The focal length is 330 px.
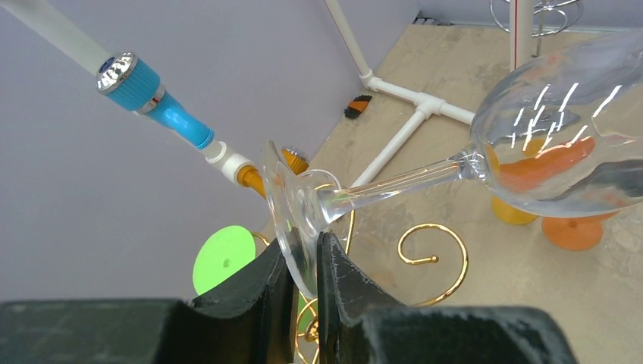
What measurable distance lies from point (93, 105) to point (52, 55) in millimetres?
72

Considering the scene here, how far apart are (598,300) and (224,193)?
2.083ft

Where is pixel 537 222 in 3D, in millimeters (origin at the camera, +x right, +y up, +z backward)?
(343, -64, -525)

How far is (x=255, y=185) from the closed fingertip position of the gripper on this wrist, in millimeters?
275

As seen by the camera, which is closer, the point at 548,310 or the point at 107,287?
the point at 548,310

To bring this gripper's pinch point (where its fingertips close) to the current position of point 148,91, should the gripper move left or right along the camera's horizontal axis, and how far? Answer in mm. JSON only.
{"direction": "left", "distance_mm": 127}

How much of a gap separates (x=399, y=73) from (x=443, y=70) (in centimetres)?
10.6

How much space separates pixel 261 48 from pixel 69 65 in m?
0.301

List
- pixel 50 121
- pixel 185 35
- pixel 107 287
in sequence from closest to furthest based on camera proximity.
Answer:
pixel 50 121 → pixel 185 35 → pixel 107 287

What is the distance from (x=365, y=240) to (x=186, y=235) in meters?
0.347

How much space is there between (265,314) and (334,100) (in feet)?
2.494

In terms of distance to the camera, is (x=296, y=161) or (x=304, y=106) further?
(x=304, y=106)

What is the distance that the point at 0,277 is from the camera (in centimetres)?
44.6

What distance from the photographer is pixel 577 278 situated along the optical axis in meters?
0.466

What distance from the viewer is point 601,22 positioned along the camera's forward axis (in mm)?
670

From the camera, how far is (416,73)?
79.4cm

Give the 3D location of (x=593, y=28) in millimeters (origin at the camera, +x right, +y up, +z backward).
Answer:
(551, 318, -666)

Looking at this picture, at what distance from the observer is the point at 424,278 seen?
1.825 ft

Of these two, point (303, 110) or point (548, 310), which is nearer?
point (548, 310)

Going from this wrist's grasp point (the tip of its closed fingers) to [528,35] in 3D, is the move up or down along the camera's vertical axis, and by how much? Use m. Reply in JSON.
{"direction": "up", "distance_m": 0.211}

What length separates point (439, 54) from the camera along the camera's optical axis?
0.793 meters

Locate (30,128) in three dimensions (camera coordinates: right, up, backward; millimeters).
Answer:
(-384, 71, -421)

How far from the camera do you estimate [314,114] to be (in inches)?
30.04

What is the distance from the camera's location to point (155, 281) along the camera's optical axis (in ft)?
2.012

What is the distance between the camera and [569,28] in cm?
70.7

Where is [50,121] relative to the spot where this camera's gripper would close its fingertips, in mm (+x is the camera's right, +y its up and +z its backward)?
(-361, 107, -284)

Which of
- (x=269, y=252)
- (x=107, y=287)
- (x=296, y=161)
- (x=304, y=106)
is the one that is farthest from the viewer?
(x=304, y=106)
